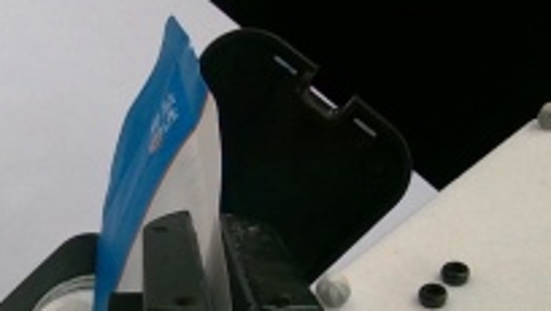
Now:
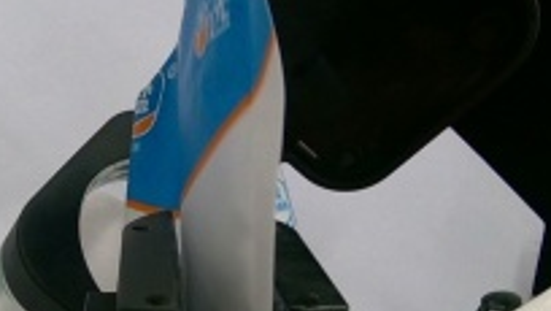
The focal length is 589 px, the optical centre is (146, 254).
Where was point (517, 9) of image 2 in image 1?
[391, 150]
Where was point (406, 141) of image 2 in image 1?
[321, 256]
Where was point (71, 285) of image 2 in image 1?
out of view
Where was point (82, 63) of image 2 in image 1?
[80, 173]
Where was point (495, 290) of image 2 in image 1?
out of view
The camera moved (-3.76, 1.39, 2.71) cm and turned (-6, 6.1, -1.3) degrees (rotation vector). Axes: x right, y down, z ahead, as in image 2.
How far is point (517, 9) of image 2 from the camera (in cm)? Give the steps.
In image 1: (391, 150)
Lens distortion: small
Without the rotation = (391, 150) rotated by (6, -6.1, 1.3) degrees = (328, 95)
Shift in x = 328 - 517 = -189 px
Pixels from centre = 328 - 146 = 182 px
Depth = (focal length * move right - pixels from centre * move ahead) / shift = (589 * (-3.76) - 182 * 2.71) / (-189) = (-2214.64 - 493.22) / (-189) = -2707.86 / (-189) = 14.3 cm
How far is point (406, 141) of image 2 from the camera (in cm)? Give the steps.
In image 1: (321, 256)
Lens distortion: small
Without the rotation = (321, 256) rotated by (6, -6.1, 1.3) degrees = (256, 198)
Shift in x = 256 - 406 = -150 px
Pixels from centre = 256 - 146 = 110 px
Depth = (focal length * move right - pixels from centre * move ahead) / shift = (589 * (-3.76) - 110 * 2.71) / (-150) = (-2214.64 - 298.1) / (-150) = -2512.74 / (-150) = 16.8 cm
